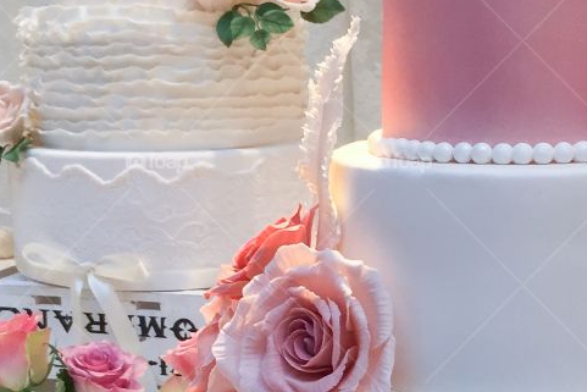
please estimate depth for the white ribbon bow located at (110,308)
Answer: Roughly 51.3 inches
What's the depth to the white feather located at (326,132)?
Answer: Roughly 35.7 inches
